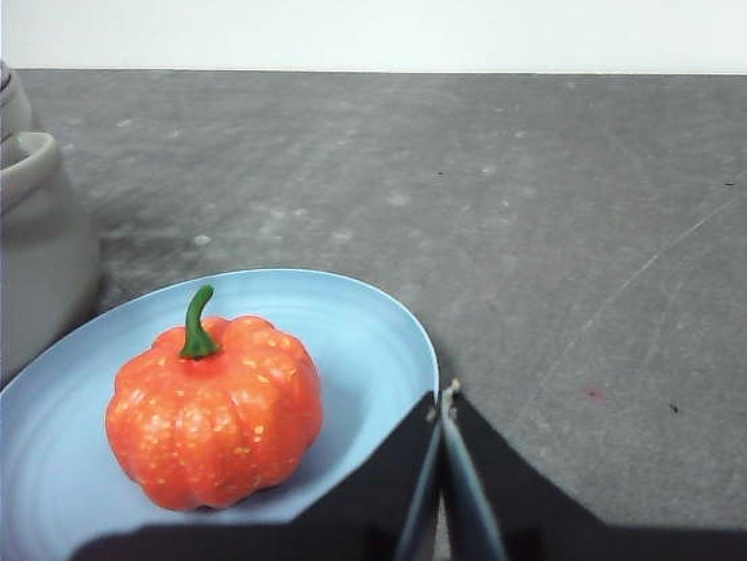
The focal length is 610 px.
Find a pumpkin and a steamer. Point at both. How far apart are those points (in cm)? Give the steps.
Pumpkin: pixel (215, 412), depth ≈ 22.3 cm
Steamer: pixel (38, 244), depth ≈ 28.7 cm
Difference across the image ≈ 12.6 cm
Depth difference = 28.7 - 22.3 = 6.4 cm
Distance = √(difference across the image² + depth difference²) = √(12.6² + 6.4²) = 14.1 cm
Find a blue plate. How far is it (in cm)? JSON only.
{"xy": [364, 339], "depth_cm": 32.6}
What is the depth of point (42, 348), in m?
0.30
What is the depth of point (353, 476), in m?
0.09
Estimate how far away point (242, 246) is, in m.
0.43
